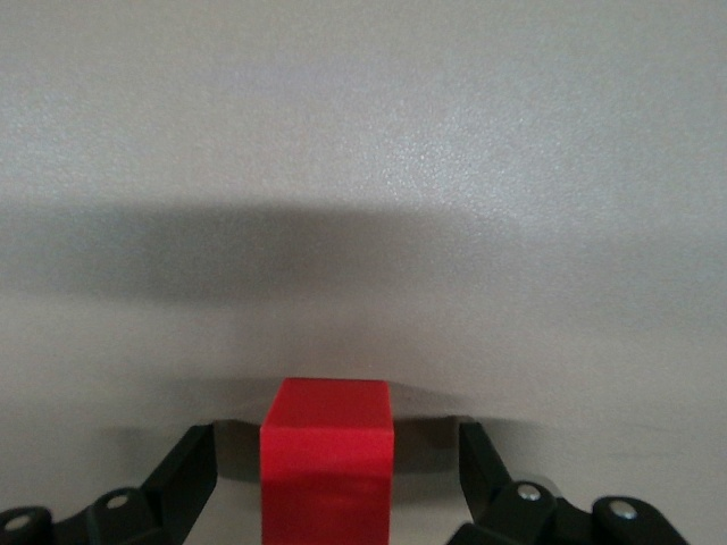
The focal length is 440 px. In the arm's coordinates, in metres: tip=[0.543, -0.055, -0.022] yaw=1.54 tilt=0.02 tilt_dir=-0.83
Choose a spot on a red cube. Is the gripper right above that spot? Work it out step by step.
Red cube: pixel (327, 461)
Going straight down, the gripper lands at: (337, 434)
Gap right in the picture ≈ 0.001 m
Gap up in the picture ≈ 0.017 m (measured in the arm's xy plane; from this camera angle, the point appears below the landing spot)
Picture right, in the arm's axes = (cos(yaw), sin(yaw)) = (cos(1.54), sin(1.54)) = (0.031, 1.000)
Picture up, in the arm's axes = (-sin(yaw), cos(yaw)) = (-1.000, 0.031)
Move = gap right * picture right + gap up * picture up = 0.001 * (0.031, 1.000) + 0.017 * (-1.000, 0.031) = (-0.017, 0.002) m
Target = tip + move = (0.543, -0.055) + (-0.017, 0.002) = (0.526, -0.053) m
Distance to move = sqrt((-0.017)^2 + 0.002^2) = 0.017 m
Lined up (within 0.02 m)? 0.017 < 0.02, so yes
